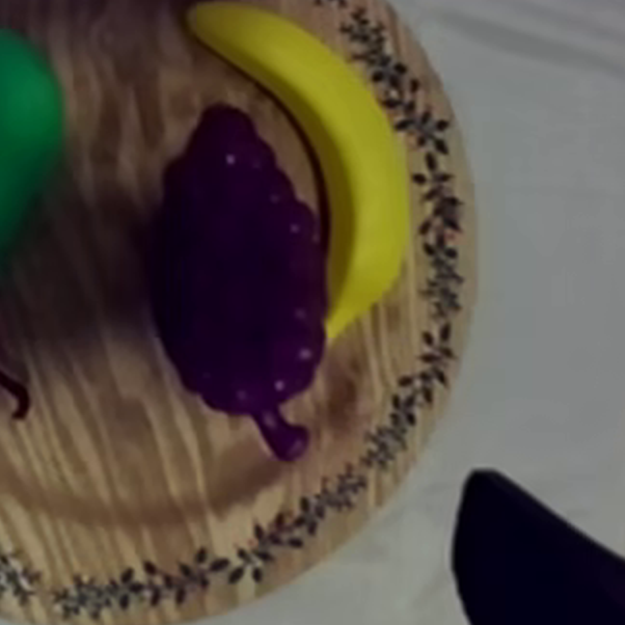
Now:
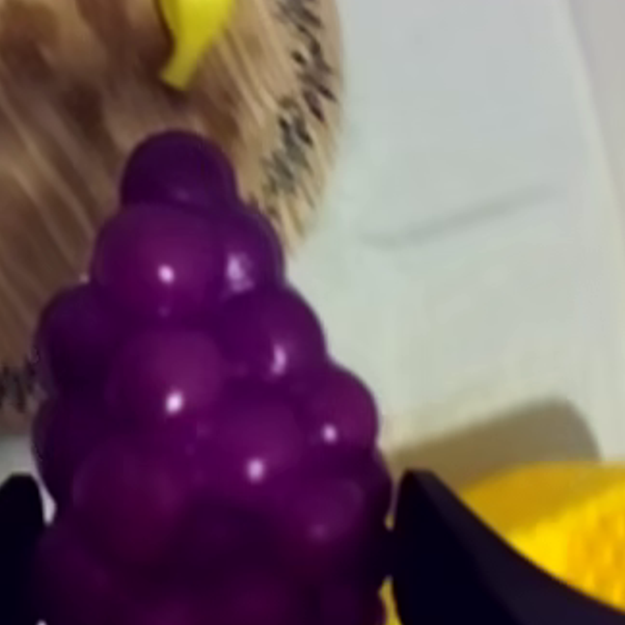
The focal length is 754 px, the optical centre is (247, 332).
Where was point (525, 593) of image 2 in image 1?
on the gripper
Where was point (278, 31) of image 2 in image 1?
[419, 309]
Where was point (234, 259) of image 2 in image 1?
moved
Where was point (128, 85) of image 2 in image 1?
hidden
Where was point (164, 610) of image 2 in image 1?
out of view
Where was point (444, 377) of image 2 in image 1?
[447, 624]
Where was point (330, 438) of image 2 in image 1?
on the gripper
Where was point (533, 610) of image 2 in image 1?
on the gripper
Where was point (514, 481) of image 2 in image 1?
out of view
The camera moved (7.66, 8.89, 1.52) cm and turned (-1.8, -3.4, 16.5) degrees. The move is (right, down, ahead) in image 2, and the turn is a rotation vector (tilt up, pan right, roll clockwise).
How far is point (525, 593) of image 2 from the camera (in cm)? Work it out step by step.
Match in image 1: it moves with the camera, so can't triangulate
Depth ~ 8.1 cm
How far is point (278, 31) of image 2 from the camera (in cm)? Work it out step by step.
Match in image 1: (419, 309)
Lens distortion: too large to triangulate
Depth ~ 31.5 cm
